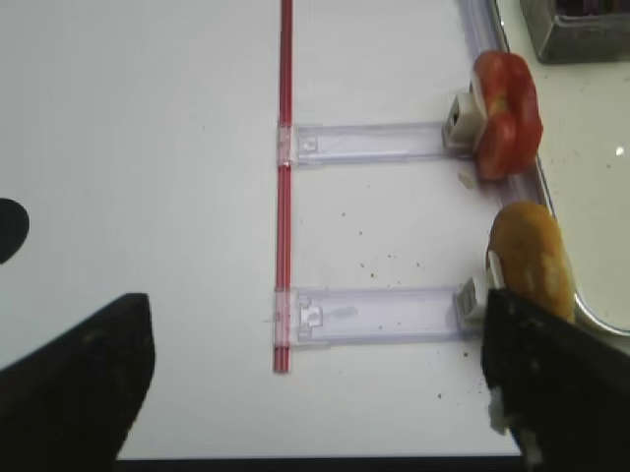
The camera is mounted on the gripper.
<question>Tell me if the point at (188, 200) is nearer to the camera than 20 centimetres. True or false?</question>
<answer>false</answer>
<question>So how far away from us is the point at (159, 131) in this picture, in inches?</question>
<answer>15.5 inches</answer>
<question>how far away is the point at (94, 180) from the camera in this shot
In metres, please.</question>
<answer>0.374 metres</answer>
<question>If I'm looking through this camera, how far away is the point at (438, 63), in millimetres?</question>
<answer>419 millimetres</answer>
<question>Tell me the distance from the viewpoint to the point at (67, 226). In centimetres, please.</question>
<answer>35.7 centimetres</answer>
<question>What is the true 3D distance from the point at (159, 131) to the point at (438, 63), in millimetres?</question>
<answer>242 millimetres</answer>
